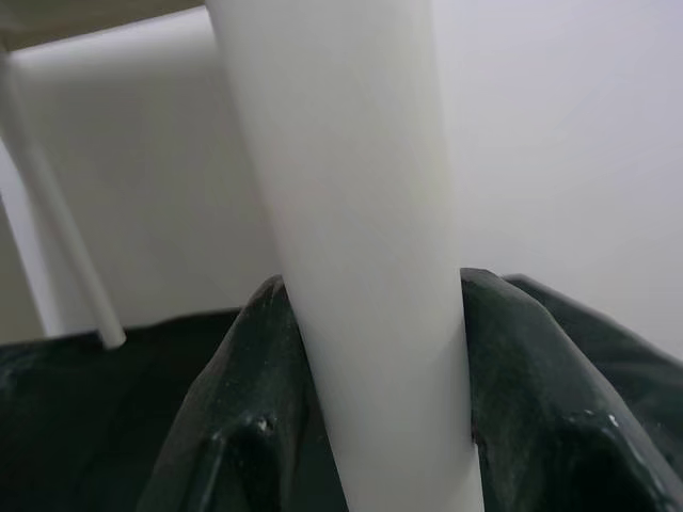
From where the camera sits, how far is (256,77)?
0.061 metres

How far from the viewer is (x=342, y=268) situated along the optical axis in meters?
0.066

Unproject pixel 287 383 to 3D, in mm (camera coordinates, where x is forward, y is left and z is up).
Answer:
(63, 8, -20)

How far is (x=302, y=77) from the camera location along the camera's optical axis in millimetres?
60

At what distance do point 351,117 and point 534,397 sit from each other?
1.81 inches

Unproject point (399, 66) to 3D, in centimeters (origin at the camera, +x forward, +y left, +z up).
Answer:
(6.0, -0.8, 2.6)

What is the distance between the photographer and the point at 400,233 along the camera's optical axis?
0.064 meters

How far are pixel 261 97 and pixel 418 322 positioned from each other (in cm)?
4.1

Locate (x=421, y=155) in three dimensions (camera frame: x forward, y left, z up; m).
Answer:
(0.063, -0.012, 0.014)

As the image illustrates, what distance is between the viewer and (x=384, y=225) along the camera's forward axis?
0.063 m

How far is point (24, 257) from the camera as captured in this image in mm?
567

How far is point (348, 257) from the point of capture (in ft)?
0.214

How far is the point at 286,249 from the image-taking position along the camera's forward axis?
0.068 metres

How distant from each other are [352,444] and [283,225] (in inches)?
1.66

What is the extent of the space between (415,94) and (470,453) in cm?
6.4

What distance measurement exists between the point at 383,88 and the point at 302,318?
0.125 feet

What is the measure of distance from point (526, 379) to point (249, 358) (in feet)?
0.130

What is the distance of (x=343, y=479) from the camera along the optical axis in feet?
0.277
